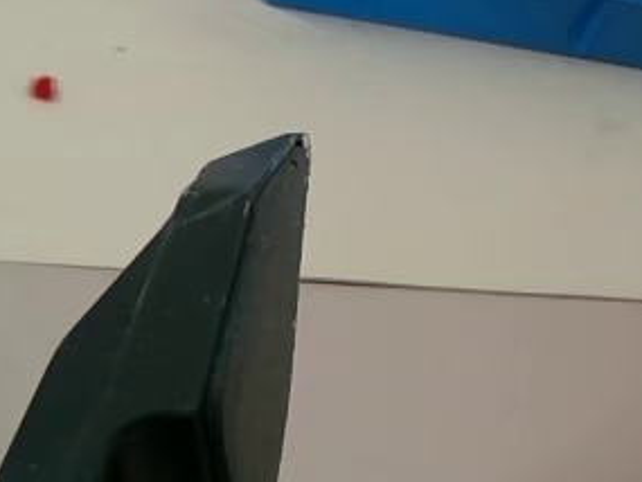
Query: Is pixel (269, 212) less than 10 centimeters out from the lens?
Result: yes
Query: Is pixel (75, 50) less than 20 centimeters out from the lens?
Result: no
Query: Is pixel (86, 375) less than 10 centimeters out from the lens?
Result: yes
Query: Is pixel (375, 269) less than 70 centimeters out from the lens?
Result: yes
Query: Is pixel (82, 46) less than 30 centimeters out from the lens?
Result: no
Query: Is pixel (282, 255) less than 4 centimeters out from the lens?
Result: no
